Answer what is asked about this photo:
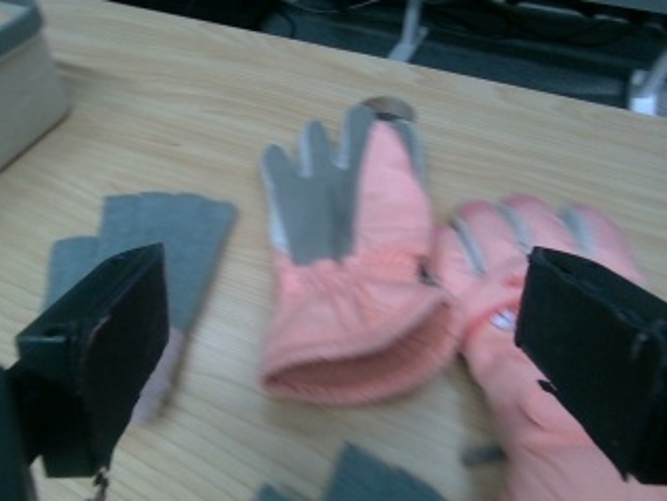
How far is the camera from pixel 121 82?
40.6 centimetres

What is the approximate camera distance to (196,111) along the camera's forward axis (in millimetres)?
384

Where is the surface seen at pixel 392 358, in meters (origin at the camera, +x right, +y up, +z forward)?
(0.029, -0.053, 0.227)

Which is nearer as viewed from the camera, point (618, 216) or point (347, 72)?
point (618, 216)

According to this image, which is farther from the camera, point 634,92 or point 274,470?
point 634,92

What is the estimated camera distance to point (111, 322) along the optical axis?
2.68 inches

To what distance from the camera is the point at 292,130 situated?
0.373 meters

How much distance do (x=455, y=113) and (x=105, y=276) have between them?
36.9 cm

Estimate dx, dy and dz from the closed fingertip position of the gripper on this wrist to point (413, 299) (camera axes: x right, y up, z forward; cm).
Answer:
(3.7, -1.6, 10.2)

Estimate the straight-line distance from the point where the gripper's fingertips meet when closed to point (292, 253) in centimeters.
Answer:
14.5

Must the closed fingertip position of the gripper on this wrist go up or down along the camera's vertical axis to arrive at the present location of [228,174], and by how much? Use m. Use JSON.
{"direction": "up", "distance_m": 0.064}

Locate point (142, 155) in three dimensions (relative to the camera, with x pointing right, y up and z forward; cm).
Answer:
(-15.1, 7.5, 34.6)

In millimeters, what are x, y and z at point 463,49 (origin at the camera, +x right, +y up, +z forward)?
(464, 725, 1665)

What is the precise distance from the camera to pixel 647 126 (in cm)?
39.4

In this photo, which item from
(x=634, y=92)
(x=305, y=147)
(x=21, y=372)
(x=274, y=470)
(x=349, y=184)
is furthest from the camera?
(x=634, y=92)

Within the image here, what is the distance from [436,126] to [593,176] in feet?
0.400

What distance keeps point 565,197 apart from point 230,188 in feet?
0.794

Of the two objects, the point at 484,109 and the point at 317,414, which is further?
the point at 484,109

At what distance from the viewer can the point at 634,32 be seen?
1.796 meters

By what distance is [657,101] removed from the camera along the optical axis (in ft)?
4.824

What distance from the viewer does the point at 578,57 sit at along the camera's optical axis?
1673 millimetres

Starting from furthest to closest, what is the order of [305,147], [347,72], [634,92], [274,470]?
[634,92], [347,72], [305,147], [274,470]

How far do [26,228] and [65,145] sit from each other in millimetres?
89

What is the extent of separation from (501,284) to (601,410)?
17.1cm

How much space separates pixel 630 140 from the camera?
382mm

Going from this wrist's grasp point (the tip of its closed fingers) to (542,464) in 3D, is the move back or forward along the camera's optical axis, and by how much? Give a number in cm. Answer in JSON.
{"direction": "forward", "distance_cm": 7.1}

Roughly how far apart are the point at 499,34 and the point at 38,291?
1.881 metres
